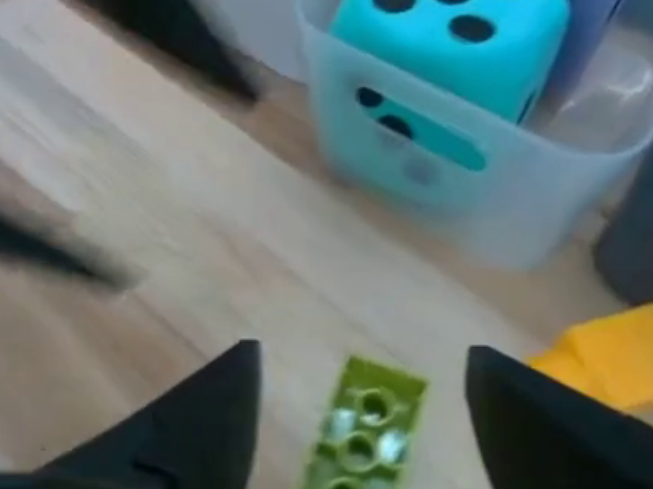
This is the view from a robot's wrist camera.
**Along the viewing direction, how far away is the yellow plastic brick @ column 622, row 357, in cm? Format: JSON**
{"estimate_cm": 19}

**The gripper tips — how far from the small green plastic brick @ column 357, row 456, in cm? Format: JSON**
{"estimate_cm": 8}

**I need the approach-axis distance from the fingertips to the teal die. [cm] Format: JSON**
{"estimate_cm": 12}

